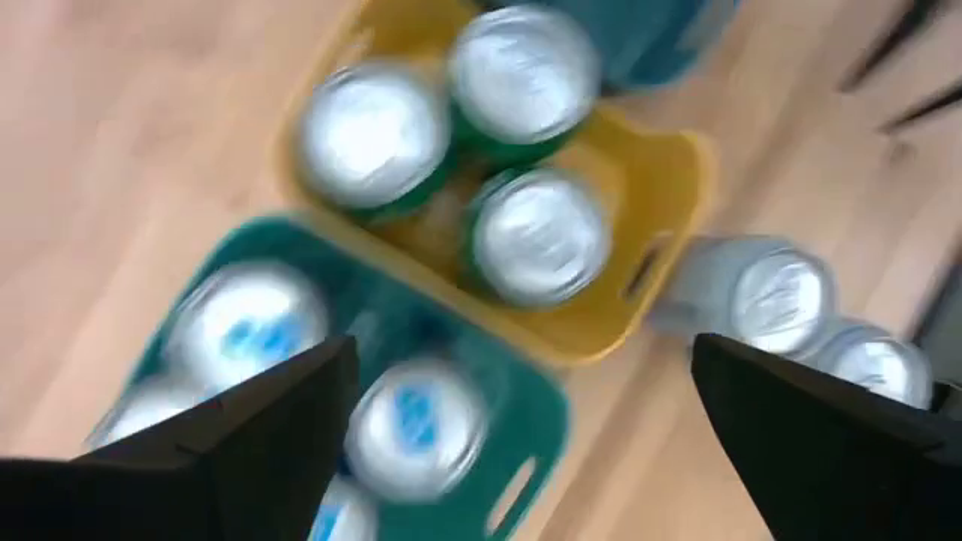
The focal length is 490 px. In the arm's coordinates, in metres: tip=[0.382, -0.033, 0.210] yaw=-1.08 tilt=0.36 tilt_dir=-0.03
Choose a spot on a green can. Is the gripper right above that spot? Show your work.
Green can: pixel (376, 122)
Where the gripper would land: (440, 290)
Error right in the picture: about -0.037 m
Error up in the picture: about 0.077 m
Picture right, in the arm's axes = (cos(yaw), sin(yaw)) = (cos(-1.08), sin(-1.08)) = (0.471, -0.882)
Picture up, in the arm's axes = (-sin(yaw), cos(yaw)) = (0.882, 0.471)
Move = error right * picture right + error up * picture up = -0.037 * (0.471, -0.882) + 0.077 * (0.882, 0.471) = (0.050, 0.069) m
New position = tip + move = (0.382, -0.033) + (0.050, 0.069) = (0.432, 0.036) m
Distance to move = sqrt(0.050^2 + 0.069^2) = 0.085 m
Lined up (within 0.02 m)? 0.085 >= 0.02, so no
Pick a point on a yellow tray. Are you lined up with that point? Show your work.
Yellow tray: pixel (647, 170)
Where the gripper would land: (440, 290)
Error right in the picture: about 0.125 m
Error up in the picture: about 0.076 m
Picture right, in the arm's axes = (cos(yaw), sin(yaw)) = (cos(-1.08), sin(-1.08)) = (0.471, -0.882)
Picture up, in the arm's axes = (-sin(yaw), cos(yaw)) = (0.882, 0.471)
Move = error right * picture right + error up * picture up = 0.125 * (0.471, -0.882) + 0.076 * (0.882, 0.471) = (0.126, -0.074) m
New position = tip + move = (0.382, -0.033) + (0.126, -0.074) = (0.508, -0.107) m
Distance to move = sqrt(0.126^2 + (-0.074)^2) = 0.146 m
Lined up (within 0.02 m)? 0.146 >= 0.02, so no
